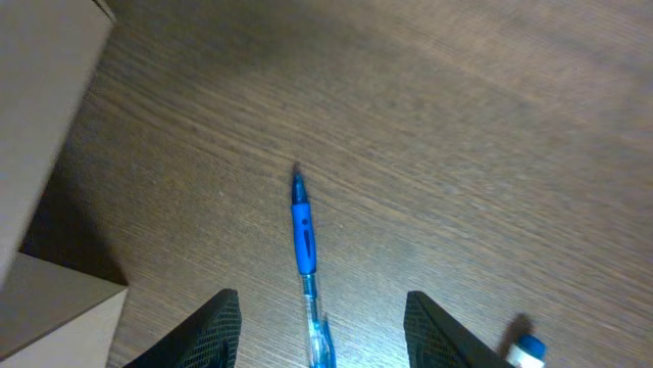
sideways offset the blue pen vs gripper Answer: Left: 0.2 cm
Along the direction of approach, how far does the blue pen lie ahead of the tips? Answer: About 7.0 cm
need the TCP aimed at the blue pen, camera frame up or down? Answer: Down
